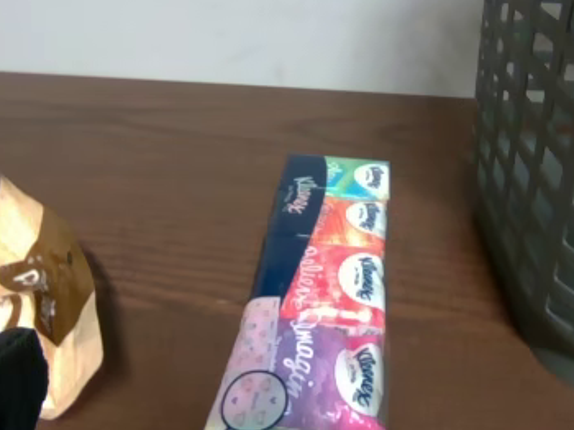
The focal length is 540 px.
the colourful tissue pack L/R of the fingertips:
Right.
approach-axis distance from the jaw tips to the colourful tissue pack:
118 mm.
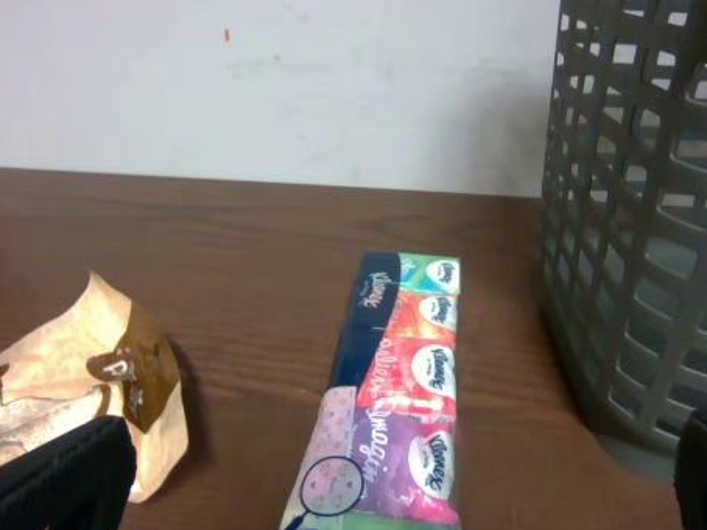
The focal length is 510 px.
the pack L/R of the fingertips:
Right.
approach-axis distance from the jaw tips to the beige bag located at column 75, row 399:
144 mm.
